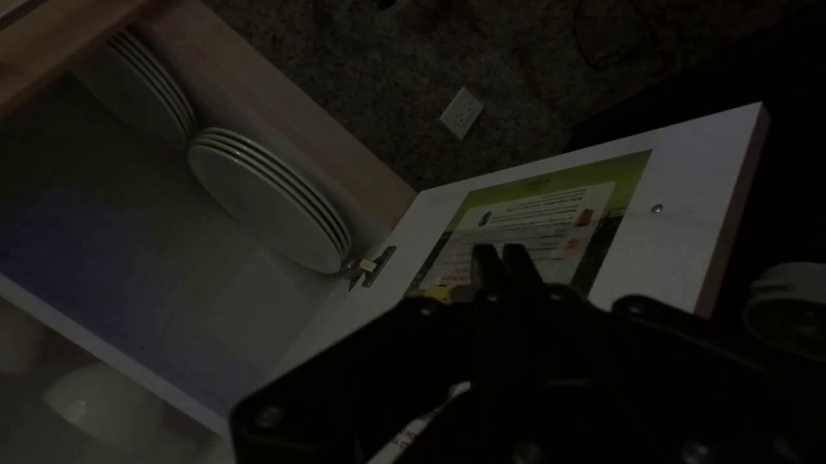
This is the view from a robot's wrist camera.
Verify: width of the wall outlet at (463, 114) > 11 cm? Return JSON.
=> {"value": false}
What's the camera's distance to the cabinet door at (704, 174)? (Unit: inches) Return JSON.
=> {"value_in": 12.0}
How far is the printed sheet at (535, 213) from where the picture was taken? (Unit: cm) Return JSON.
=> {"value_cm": 41.4}
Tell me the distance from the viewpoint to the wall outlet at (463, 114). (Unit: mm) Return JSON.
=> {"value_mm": 1057}
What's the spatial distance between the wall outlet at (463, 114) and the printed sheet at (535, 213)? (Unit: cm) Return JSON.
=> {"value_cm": 69.0}
